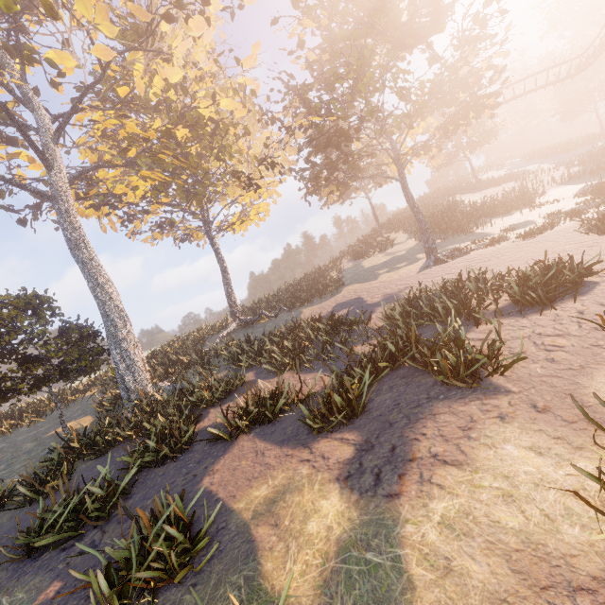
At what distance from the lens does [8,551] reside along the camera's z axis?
713 cm

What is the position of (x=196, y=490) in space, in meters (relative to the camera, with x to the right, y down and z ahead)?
(-2.40, 4.23, 6.81)

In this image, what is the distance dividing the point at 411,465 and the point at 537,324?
5.95 meters

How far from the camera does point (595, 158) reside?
29422 mm

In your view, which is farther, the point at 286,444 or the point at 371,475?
the point at 286,444

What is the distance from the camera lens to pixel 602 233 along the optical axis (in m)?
13.9

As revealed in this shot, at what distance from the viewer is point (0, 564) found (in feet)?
20.7

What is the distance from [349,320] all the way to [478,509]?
35.5ft

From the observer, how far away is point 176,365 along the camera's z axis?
17969 mm

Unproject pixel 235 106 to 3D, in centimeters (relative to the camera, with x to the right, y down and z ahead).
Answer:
(-410, -1207, 1861)

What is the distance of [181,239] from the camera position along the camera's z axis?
28328 millimetres

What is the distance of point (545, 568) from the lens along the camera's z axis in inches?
131

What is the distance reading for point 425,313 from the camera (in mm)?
12531

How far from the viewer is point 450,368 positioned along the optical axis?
287 inches

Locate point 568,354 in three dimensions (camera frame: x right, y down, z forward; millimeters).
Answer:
(6017, 1165, 6840)

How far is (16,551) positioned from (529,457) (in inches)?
432

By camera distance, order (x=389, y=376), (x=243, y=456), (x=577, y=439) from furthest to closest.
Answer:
(x=389, y=376)
(x=243, y=456)
(x=577, y=439)

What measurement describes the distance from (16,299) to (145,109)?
52.8 feet

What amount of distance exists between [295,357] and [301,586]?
323 inches

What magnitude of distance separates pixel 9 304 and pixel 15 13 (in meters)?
14.4

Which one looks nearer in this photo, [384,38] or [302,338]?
[302,338]

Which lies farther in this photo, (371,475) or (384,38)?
(384,38)

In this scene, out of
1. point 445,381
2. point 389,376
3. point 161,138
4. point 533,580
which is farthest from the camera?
point 161,138
